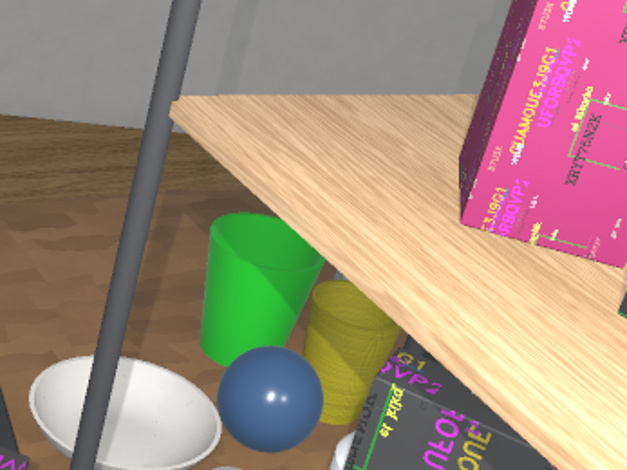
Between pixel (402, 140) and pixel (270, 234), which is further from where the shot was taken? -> Pixel (270, 234)
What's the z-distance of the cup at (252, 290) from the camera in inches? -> 37.0 in
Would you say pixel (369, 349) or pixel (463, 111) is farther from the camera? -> Pixel (369, 349)
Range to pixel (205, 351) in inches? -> 38.9 in
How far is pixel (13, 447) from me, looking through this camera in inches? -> 32.2 in
